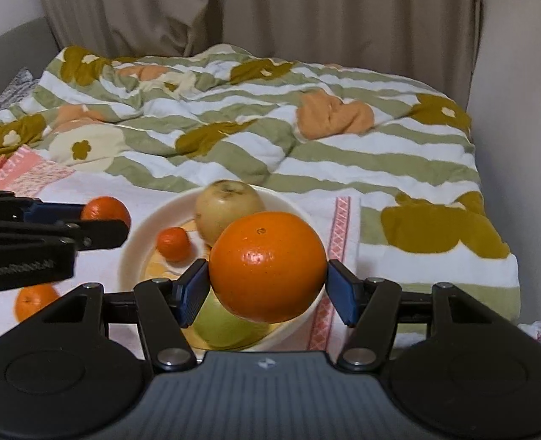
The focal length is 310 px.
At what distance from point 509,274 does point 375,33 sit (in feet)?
3.59

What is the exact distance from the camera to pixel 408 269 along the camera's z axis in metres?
0.42

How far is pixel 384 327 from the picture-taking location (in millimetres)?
72

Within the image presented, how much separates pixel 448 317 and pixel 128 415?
7.5 cm

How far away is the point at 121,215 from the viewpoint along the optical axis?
19.7 centimetres

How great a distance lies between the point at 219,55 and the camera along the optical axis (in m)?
1.12

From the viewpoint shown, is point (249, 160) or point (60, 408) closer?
point (60, 408)

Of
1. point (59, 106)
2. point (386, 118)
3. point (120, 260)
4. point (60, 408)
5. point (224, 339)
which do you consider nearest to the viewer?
point (60, 408)

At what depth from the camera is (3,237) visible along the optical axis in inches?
4.02

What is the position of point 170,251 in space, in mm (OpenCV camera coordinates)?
(-96, 31, 295)

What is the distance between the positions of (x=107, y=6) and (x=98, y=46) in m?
0.26

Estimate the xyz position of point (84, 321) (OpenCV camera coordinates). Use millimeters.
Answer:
(-45, 26, 66)

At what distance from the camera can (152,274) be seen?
30.0 centimetres

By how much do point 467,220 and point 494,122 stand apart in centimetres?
61.3

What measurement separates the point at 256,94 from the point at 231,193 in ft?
2.43

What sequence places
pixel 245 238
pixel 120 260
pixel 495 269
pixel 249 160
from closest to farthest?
pixel 245 238, pixel 120 260, pixel 495 269, pixel 249 160

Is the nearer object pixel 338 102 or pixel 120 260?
pixel 120 260

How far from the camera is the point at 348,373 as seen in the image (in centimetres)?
5.6

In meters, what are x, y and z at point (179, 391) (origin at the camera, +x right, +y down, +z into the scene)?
(-0.016, 0.031, 0.048)

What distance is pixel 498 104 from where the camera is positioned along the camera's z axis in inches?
29.46

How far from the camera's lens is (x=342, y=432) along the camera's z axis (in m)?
0.04

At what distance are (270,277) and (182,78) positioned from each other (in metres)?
1.09

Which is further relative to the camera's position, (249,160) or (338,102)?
(338,102)
